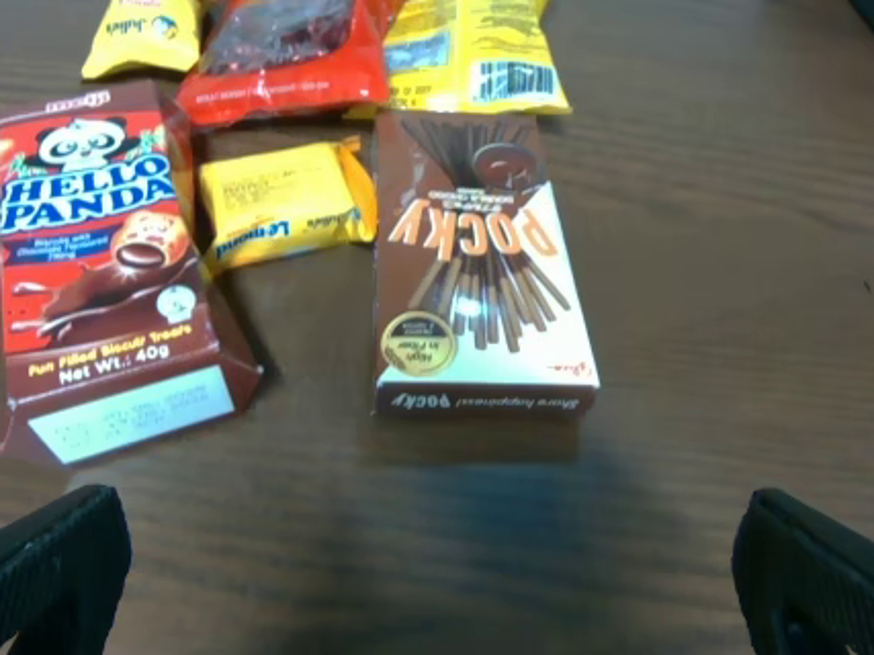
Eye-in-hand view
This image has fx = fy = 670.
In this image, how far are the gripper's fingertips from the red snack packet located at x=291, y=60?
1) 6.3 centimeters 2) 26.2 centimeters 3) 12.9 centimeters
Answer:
2)
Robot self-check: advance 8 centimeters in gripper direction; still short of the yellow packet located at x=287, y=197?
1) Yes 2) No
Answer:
1)
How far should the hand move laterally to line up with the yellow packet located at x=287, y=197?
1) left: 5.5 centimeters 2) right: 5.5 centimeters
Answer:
1)
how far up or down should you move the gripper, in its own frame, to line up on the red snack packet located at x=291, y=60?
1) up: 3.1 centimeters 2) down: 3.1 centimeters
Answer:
1)
